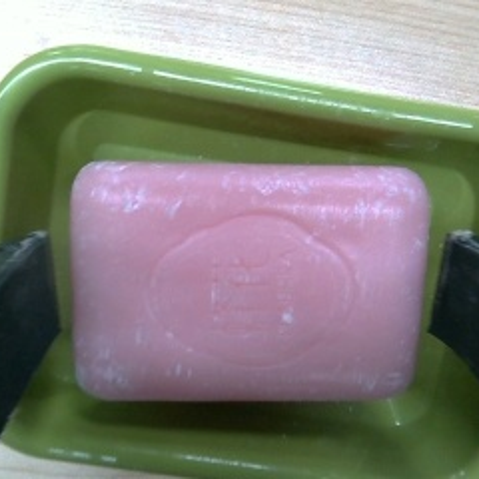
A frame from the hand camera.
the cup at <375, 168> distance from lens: not in this picture
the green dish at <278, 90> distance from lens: 8.7 cm
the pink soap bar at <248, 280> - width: 4.1 cm
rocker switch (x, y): not in frame
